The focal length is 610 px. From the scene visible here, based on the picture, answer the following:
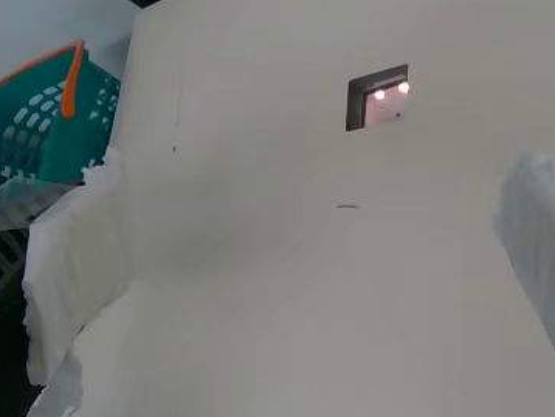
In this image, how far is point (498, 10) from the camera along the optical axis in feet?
1.52

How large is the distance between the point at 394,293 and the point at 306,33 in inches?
11.24

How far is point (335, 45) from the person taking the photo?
0.57m

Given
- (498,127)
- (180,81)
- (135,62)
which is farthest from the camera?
(135,62)

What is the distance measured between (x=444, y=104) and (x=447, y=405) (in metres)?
0.23

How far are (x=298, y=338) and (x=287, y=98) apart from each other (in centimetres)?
23.2

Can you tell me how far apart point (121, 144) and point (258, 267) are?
29.8 cm

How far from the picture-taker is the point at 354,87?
1.785 feet

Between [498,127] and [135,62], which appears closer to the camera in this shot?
[498,127]

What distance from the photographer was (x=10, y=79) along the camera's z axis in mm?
915

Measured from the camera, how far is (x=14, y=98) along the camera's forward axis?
3.069ft

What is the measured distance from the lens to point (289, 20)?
0.63 m

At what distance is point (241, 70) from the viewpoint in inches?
25.79

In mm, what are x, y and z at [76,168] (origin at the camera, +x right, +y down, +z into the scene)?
(-234, -48, 751)

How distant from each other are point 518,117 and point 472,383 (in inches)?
7.65

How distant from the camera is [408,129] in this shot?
493 millimetres

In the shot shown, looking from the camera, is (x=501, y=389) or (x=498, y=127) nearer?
(x=501, y=389)

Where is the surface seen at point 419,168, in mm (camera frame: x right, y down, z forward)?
(113, -32, 476)

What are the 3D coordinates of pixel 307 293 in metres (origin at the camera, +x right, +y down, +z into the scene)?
(0.026, 0.072, 0.516)

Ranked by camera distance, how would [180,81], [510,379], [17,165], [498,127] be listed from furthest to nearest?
[17,165] > [180,81] > [498,127] > [510,379]

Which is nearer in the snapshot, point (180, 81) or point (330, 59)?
point (330, 59)

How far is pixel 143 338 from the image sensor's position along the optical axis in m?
0.64
